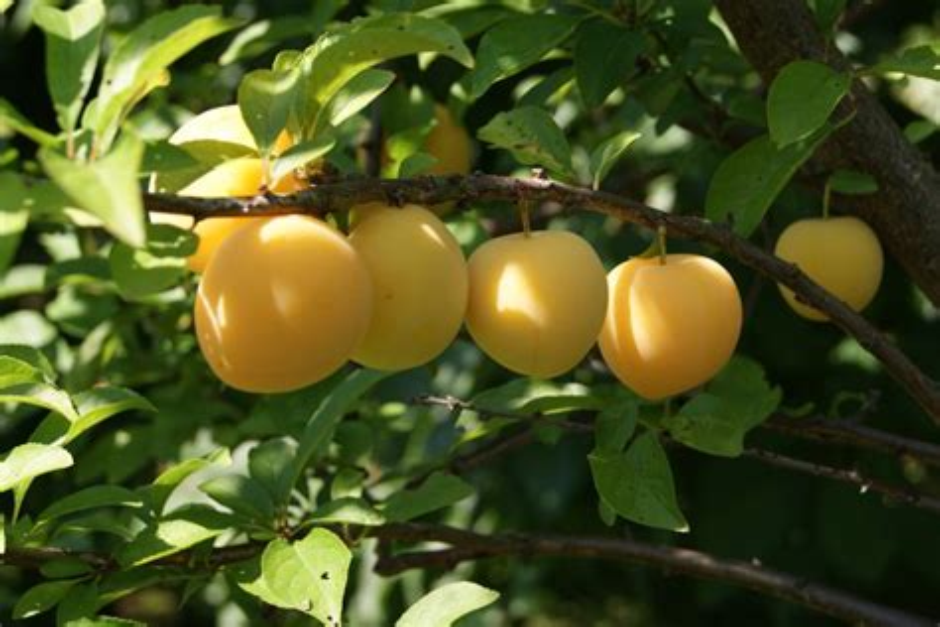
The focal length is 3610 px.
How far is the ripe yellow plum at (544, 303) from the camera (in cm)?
76.9
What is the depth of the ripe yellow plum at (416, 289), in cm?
74.4
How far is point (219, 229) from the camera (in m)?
0.758
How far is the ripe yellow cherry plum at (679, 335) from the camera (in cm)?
79.8
